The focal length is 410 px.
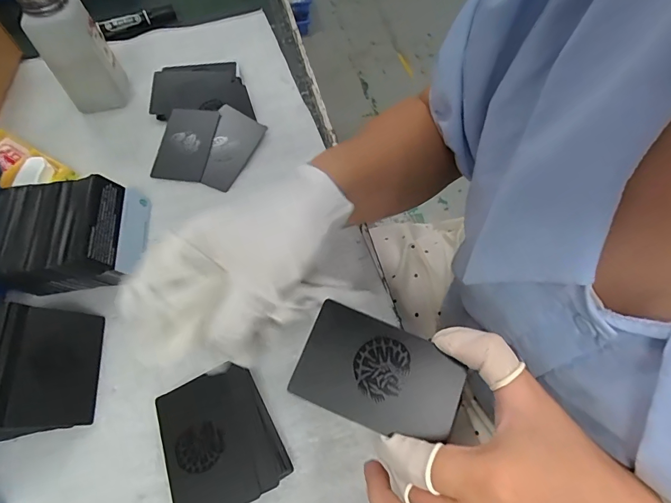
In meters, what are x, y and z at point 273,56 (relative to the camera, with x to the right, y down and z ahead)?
(-0.073, -0.233, 0.488)

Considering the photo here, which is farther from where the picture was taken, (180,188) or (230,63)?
(230,63)

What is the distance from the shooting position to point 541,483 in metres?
0.17

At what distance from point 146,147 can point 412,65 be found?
4.717ft

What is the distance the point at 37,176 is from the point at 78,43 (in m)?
0.13

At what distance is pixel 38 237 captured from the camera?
1.077 ft

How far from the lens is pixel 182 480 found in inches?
10.41

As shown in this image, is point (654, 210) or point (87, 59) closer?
point (654, 210)

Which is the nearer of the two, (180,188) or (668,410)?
(668,410)

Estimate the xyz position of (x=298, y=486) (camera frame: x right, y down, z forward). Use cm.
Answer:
(-2.5, 15.9, 27.7)

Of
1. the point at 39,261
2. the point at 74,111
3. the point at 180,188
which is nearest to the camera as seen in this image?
the point at 39,261

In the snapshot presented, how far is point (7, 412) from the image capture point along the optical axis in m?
0.27

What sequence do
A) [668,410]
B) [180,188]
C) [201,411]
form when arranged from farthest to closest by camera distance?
[180,188]
[201,411]
[668,410]

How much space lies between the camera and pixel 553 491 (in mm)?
173

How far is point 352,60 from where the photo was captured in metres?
1.63

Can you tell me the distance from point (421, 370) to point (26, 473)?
0.29 meters

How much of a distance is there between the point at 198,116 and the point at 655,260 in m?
0.41

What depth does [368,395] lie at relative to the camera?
0.21m

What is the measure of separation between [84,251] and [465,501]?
1.020 ft

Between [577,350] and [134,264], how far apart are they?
0.35m

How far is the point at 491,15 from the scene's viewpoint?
0.764 ft

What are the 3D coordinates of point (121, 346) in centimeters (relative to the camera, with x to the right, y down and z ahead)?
(-17.3, 7.7, 33.2)

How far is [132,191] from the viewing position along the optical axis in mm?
391
